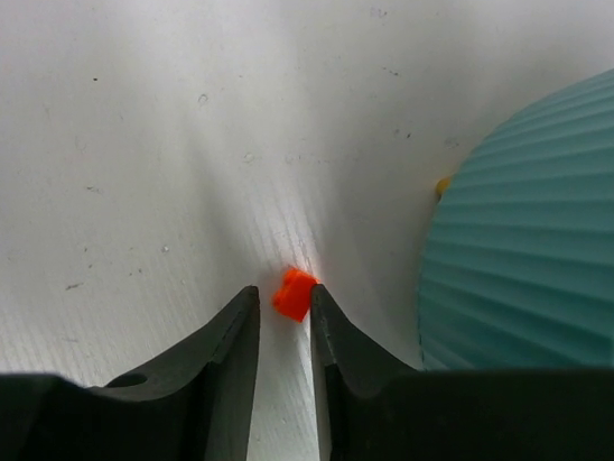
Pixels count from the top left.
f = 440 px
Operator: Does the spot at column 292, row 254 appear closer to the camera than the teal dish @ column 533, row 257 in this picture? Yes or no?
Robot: no
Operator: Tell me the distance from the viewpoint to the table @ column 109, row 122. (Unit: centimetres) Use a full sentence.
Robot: From where the picture was taken, the table @ column 109, row 122 is about 14 centimetres away.
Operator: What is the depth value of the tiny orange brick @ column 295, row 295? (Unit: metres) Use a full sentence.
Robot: Looking through the camera, the tiny orange brick @ column 295, row 295 is about 0.15 metres away.
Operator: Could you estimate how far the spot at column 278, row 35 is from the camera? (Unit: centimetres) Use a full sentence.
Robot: From the viewpoint of this photo, the spot at column 278, row 35 is 15 centimetres away.
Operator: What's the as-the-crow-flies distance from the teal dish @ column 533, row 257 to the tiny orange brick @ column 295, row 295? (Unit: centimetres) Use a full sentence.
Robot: The actual distance between the teal dish @ column 533, row 257 and the tiny orange brick @ column 295, row 295 is close to 8 centimetres.
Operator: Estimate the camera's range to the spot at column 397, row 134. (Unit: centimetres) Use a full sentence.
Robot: The camera sees the spot at column 397, row 134 at a depth of 16 centimetres.
